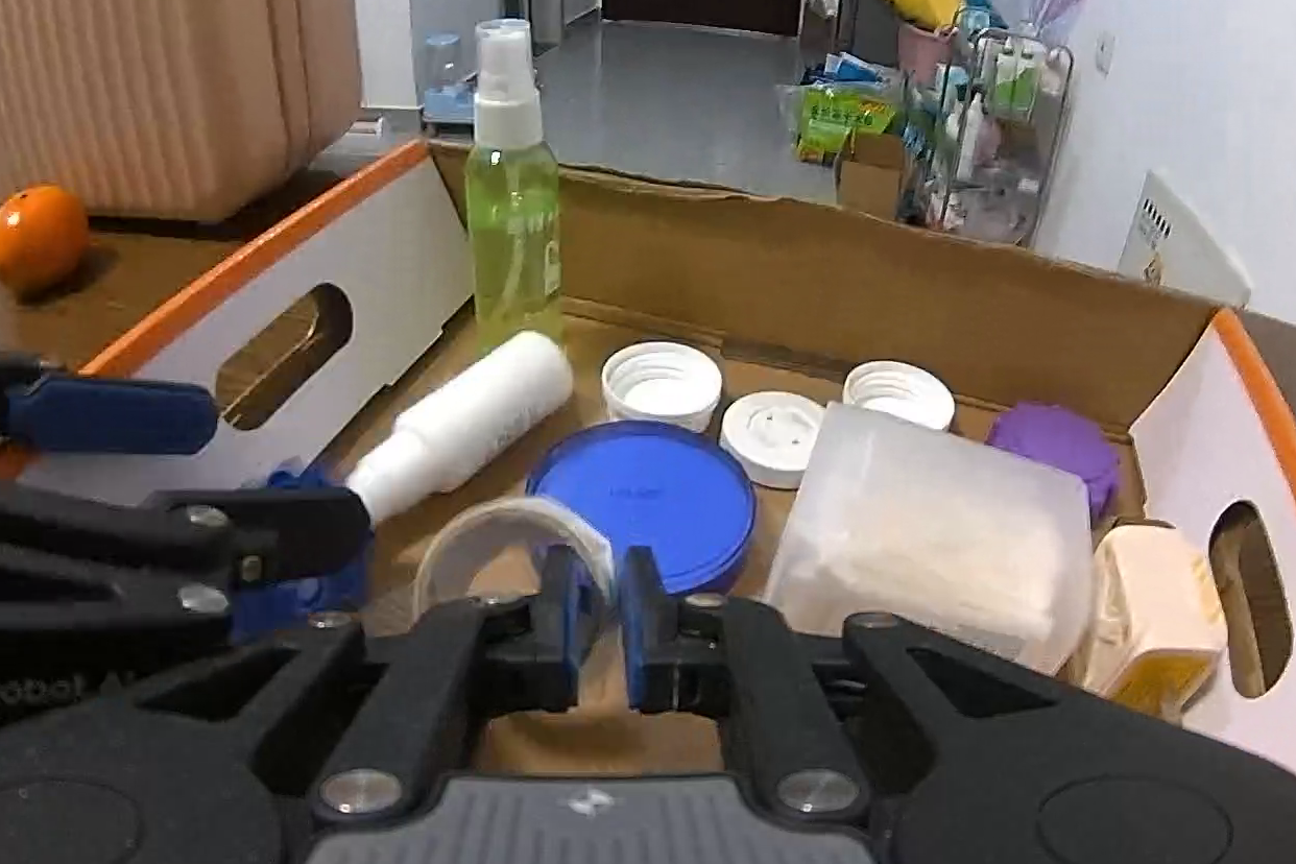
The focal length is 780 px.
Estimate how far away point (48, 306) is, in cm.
34.6
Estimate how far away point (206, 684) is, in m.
0.077
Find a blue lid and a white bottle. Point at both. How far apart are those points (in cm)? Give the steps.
Blue lid: pixel (645, 500), depth ~ 22.5 cm
White bottle: pixel (473, 427), depth ~ 23.6 cm
Gap across the image ~ 5.6 cm
Depth gap = 23.6 - 22.5 = 1.1 cm
Total distance = sqrt(gap across the image**2 + depth gap**2) = sqrt(5.6**2 + 1.1**2) = 5.7 cm
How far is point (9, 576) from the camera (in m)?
0.074
